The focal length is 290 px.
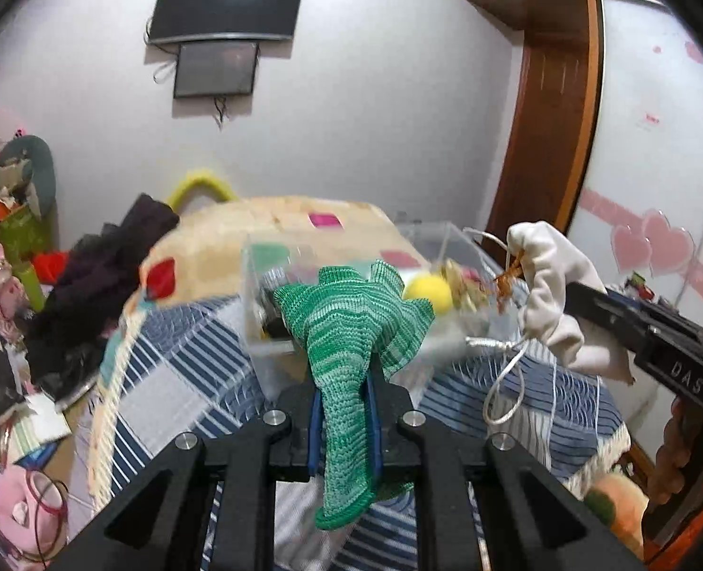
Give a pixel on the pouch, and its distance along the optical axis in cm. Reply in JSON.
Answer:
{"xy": [549, 287], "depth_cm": 12.7}

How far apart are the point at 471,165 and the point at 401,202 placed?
0.68m

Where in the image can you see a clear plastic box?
[268,264]

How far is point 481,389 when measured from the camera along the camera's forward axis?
24.9 cm

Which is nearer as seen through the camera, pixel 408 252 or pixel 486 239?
pixel 408 252

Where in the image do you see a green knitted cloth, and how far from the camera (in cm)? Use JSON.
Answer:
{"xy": [350, 325], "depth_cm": 10.9}

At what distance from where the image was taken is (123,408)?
7.19 inches

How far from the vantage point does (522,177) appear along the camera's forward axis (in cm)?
181.1

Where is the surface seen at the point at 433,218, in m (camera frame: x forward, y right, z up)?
(2.092, 0.617, 0.505)

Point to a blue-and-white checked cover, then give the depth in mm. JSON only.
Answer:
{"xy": [194, 363], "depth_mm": 237}

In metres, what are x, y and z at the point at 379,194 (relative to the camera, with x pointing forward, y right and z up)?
(1.798, 0.178, 0.581)

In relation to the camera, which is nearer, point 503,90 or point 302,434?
point 302,434

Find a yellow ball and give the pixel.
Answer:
(428, 292)

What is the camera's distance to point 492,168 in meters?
2.04

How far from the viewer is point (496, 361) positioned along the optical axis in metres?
0.28

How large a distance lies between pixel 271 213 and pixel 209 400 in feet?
2.10

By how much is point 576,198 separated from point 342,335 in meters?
1.43

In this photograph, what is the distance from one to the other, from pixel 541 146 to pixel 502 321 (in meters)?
2.10

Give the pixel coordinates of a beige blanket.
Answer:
(260,230)

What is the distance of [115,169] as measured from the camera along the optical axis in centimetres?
102.6

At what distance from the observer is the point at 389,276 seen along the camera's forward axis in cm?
14.4

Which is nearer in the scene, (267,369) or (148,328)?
(267,369)

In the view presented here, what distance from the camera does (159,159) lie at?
3.692ft
